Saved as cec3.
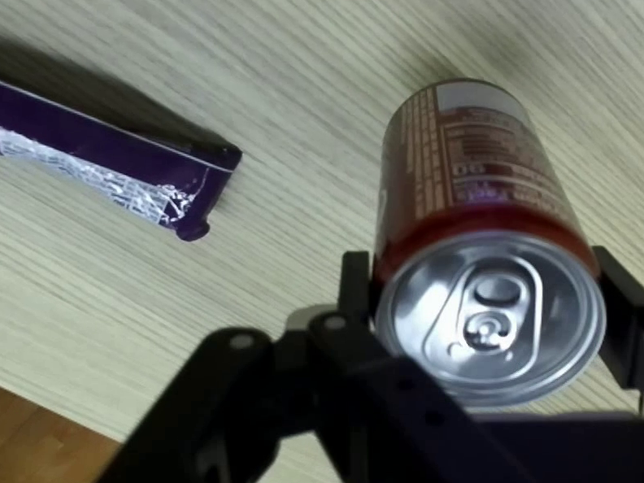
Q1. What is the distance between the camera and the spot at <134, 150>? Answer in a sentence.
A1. In camera coordinates, the spot at <134, 150> has a depth of 9.9 inches.

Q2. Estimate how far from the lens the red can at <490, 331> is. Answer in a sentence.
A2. The image puts the red can at <490, 331> at a depth of 5.4 inches.

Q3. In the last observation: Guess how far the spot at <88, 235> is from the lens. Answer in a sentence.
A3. Measured from the camera, the spot at <88, 235> is 12.2 inches away.

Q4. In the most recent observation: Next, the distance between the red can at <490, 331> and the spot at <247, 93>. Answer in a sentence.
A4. Going straight from the red can at <490, 331> to the spot at <247, 93> covers 6.5 inches.

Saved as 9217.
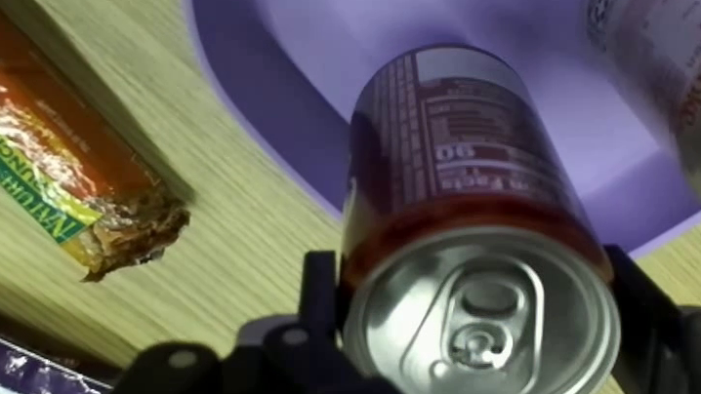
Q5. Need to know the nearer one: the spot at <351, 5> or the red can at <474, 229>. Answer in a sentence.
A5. Of the spot at <351, 5> and the red can at <474, 229>, the lower depth value goes to the red can at <474, 229>.

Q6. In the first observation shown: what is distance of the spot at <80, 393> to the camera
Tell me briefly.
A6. The depth at the spot at <80, 393> is 14.7 inches.

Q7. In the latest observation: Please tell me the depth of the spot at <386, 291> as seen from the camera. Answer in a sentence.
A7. From where the picture was taken, the spot at <386, 291> is about 5.4 inches away.

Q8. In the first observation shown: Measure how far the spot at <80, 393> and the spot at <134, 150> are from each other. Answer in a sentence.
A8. As the crow flies, the spot at <80, 393> to the spot at <134, 150> is 7.5 inches.

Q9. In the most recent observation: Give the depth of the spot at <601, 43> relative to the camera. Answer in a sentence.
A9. The distance between the lens and the spot at <601, 43> is 8.3 inches.

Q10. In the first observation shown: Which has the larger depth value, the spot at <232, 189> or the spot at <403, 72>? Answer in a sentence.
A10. Comparing the spot at <403, 72> and the spot at <232, 189>, the more distant object is the spot at <232, 189>.

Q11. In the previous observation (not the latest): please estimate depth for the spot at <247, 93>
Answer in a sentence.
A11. Seen from the camera, the spot at <247, 93> lies at a depth of 10.2 inches.

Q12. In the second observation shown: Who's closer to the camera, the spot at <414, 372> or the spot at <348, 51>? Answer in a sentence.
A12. Out of the spot at <414, 372> and the spot at <348, 51>, closest to the camera is the spot at <414, 372>.

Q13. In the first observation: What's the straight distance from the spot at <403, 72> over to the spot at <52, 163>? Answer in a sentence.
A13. From the spot at <403, 72> to the spot at <52, 163> it is 5.9 inches.

